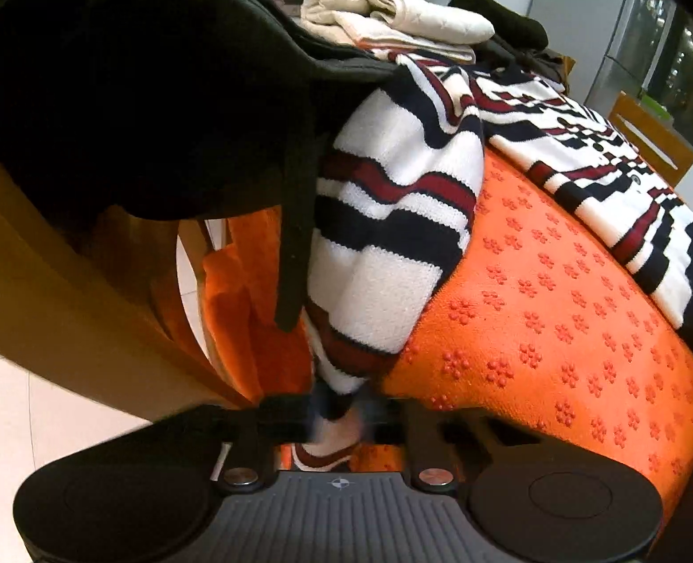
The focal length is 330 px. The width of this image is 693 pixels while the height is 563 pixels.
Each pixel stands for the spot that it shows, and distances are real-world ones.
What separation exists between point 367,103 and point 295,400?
13.7 centimetres

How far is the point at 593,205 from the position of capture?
186 mm

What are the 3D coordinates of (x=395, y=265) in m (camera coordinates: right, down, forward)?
(0.020, -0.006, 0.132)

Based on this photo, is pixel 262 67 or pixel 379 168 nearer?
pixel 262 67

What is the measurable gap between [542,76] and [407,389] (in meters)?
0.827

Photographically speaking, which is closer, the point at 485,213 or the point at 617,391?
the point at 617,391

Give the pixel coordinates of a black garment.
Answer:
(144, 103)

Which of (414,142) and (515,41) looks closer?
(414,142)

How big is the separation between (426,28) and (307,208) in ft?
1.502

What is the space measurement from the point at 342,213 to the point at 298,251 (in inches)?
1.12

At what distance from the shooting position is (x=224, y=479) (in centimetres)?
5.4

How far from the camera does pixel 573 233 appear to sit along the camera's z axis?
0.186 m

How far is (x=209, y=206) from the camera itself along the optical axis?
155mm

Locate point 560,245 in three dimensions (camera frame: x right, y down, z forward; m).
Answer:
(0.130, -0.023, 0.172)

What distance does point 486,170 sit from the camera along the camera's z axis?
21.2 centimetres

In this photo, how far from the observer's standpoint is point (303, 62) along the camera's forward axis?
0.322 feet

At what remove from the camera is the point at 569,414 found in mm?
105

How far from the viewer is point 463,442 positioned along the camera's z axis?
3.01 inches
